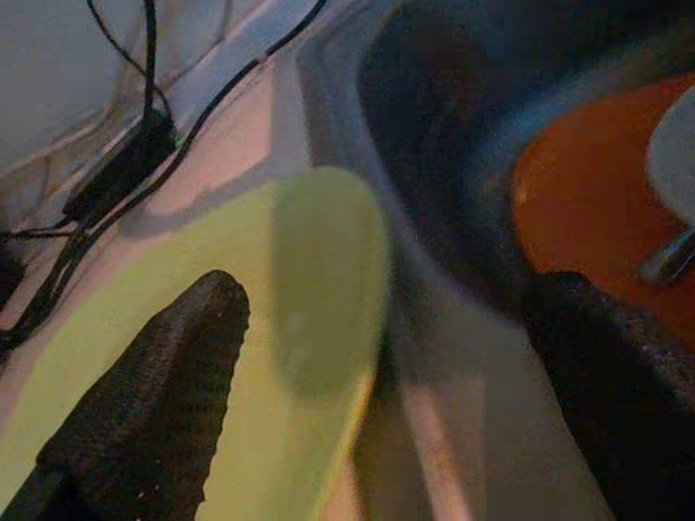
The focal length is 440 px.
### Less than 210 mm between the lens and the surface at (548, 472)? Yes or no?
Yes.

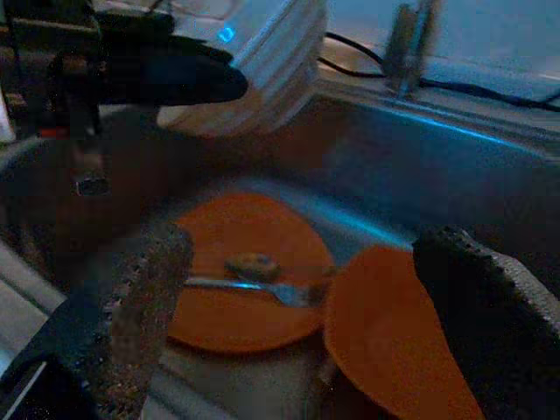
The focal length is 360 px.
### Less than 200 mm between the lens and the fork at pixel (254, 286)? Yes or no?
No.

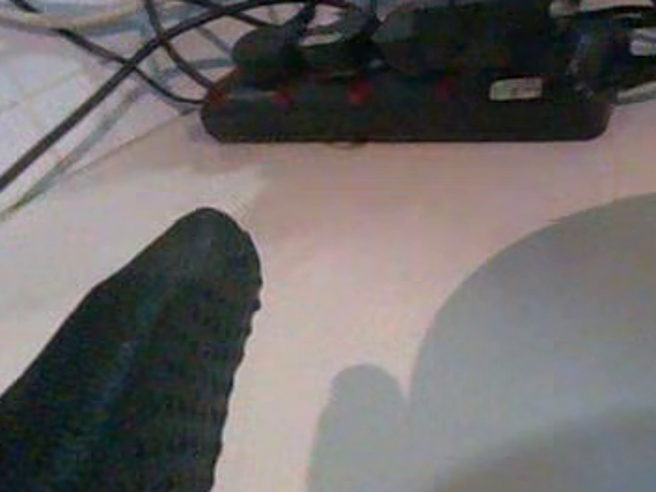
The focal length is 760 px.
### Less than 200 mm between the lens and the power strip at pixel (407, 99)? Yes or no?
No.

